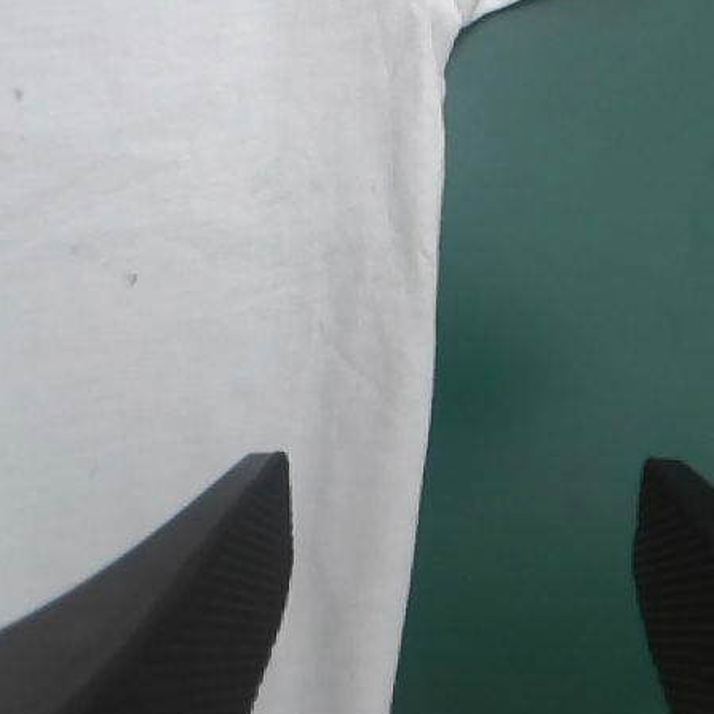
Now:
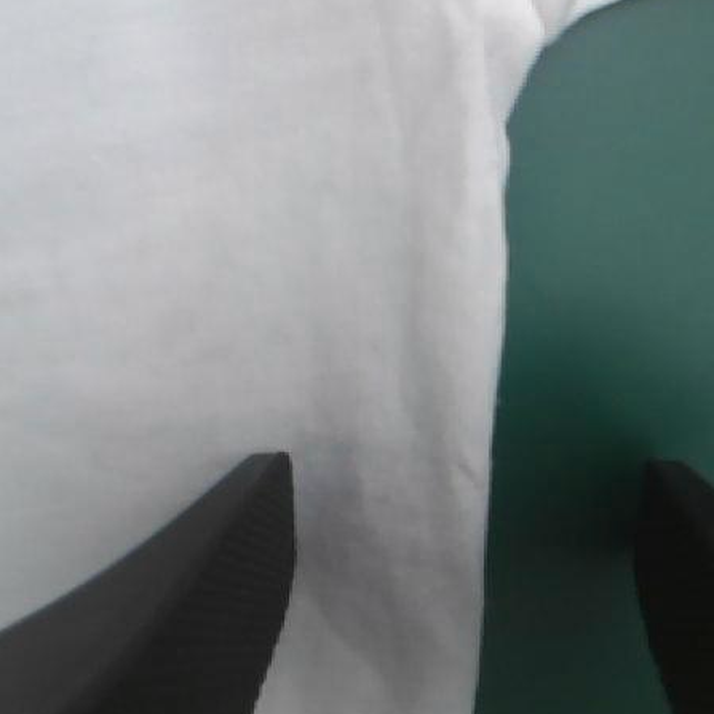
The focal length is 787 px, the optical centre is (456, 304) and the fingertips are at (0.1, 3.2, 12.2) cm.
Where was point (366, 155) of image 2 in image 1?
[367, 83]
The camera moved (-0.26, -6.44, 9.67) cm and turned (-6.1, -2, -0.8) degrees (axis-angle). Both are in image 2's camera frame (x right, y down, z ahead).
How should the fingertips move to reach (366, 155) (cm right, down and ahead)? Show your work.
Same point in image 1: (367, 83)
Lens distortion: small
Corrected for the turn = (367, 83) rotated by (6.1, 2, 0.8) degrees = (396, -11)
Disparity in y = -11 − 155 = -166 px
Pixels from centre = -11 − 304 = -315 px
Depth = (focal length × move down − pixels from centre × move ahead) ÷ disparity = (787 × (-6.44) − (-315) × 9.67) ÷ (-166) = (-5068.28 − (-3046.05)) ÷ (-166) = -2022.23 ÷ (-166) = 12.2 cm
Right of the camera = (x − centre x) × depth ÷ focal length = (366 − 456) × 12.2 ÷ 787 = -1.4 cm
Down from the camera = (y − centre y) × depth ÷ focal length = (155 − 304) × 12.2 ÷ 787 = -2.3 cm
From the fingertips = (right, down, depth) − fingertips = (-1.4, -2.3, 12.2) − (0.1, 3.2, 12.2) = (-1.5, -5.5, 0.0) cm
Is that point where the fingertips would close? no
